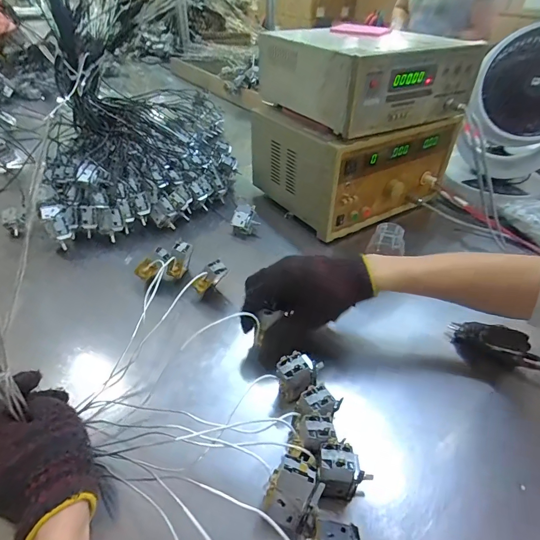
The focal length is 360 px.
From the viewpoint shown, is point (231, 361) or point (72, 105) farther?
point (72, 105)

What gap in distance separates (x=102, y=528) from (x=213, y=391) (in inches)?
6.59

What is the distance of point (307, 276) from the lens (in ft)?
1.478

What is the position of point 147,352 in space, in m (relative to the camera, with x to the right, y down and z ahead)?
(-0.164, 0.111, 0.487)

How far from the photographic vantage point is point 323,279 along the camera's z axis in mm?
451

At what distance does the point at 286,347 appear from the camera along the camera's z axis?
51.1cm

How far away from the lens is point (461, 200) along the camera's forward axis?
0.737 m

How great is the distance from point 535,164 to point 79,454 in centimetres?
90.6

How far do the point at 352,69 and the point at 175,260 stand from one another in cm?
36.4

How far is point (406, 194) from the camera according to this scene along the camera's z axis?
2.362ft

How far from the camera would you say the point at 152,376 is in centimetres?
47.5

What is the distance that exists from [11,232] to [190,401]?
0.484 meters

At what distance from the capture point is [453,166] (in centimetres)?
76.7

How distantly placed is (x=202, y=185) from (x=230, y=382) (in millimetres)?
410

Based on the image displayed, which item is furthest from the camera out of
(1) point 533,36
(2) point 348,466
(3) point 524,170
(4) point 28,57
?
(4) point 28,57

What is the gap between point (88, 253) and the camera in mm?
633

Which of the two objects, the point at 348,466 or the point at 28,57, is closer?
the point at 348,466

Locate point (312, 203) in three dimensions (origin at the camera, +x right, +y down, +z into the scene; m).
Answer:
(0.076, -0.118, 0.644)

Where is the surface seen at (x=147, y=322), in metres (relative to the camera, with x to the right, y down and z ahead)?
(-0.174, 0.075, 0.519)

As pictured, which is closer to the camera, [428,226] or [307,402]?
[307,402]

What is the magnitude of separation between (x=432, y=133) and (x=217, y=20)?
1.639 m

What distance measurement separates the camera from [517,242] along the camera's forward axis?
673mm

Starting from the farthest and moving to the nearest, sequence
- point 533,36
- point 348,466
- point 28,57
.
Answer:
point 28,57, point 533,36, point 348,466
